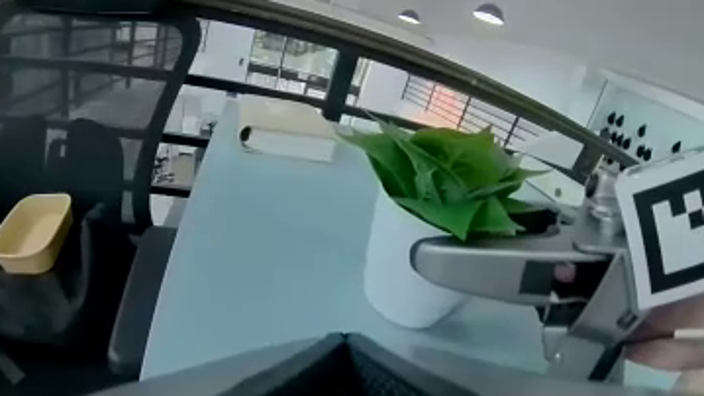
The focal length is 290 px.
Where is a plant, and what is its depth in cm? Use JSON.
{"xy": [457, 181], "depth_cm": 16.4}
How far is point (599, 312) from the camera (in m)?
0.12
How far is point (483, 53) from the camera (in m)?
5.47
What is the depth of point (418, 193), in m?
0.18
